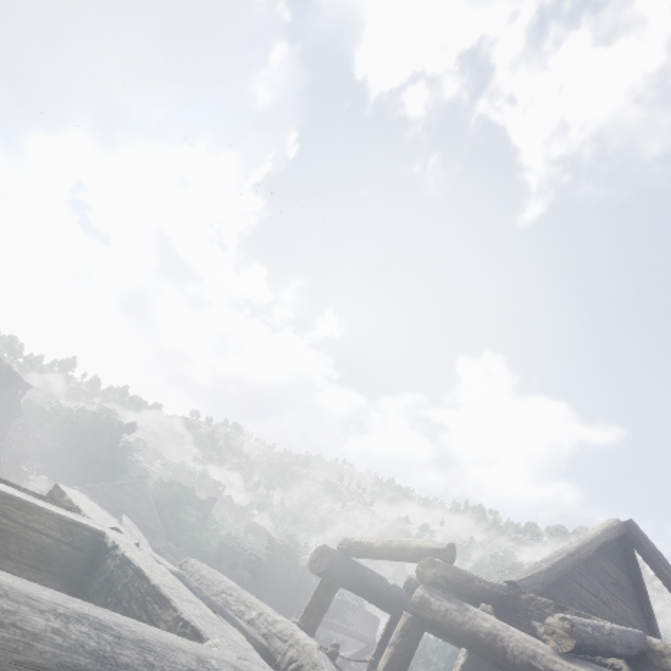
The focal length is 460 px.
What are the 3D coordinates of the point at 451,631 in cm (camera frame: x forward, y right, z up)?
(749, 167, -441)

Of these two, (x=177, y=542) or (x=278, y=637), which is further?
(x=177, y=542)

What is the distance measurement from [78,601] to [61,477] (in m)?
55.3

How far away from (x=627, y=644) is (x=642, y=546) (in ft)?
21.9

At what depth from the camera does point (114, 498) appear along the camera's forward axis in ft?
128

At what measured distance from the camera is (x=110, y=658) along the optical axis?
1.63 meters

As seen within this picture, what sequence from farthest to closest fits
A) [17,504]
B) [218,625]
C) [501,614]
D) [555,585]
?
1. [555,585]
2. [501,614]
3. [17,504]
4. [218,625]

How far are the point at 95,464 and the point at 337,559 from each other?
49.2 m

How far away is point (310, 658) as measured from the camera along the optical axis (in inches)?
178

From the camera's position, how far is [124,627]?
1.77 m

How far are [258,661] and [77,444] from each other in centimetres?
5458

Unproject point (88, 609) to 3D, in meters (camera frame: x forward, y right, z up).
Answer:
(1.72, -0.94, -1.02)

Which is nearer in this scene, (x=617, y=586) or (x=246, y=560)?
(x=617, y=586)

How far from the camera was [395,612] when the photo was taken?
1086 centimetres

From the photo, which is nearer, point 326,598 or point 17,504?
point 17,504

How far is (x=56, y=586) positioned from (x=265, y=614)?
2373mm

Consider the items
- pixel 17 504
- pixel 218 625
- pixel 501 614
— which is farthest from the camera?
pixel 501 614

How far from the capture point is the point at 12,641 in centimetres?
141

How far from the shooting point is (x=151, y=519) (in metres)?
39.0

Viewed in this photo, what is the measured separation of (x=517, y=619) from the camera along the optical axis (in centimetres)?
909

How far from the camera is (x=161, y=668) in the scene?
1768 millimetres

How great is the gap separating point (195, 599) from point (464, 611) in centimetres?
575

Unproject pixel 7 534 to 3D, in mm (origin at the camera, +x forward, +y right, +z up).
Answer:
(3411, -2524, -1517)
